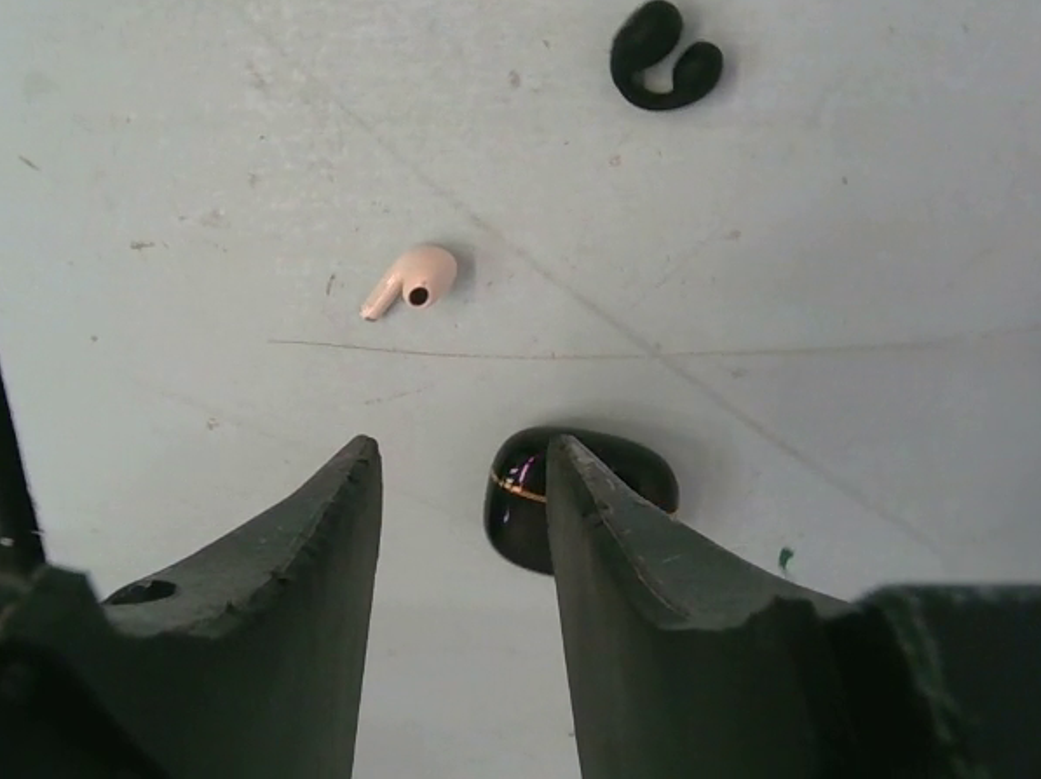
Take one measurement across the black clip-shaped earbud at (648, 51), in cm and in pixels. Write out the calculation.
Physical span ≈ 2.5 cm
Endpoints: (622, 26), (698, 99)
Span in the image = √((698 - 622)² + (99 - 26)²) = 105 px
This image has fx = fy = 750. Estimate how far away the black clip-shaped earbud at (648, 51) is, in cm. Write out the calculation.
Distance from the camera = focal length · physical span / span in the image = 750 · 2.5 / 105 = 17.9 cm
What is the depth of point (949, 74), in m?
0.18
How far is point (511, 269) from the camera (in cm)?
20.8
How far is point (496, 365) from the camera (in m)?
0.22
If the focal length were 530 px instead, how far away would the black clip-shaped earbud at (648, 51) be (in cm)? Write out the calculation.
Distance from the camera = focal length · physical span / span in the image = 530 · 2.5 / 105 = 12.6 cm
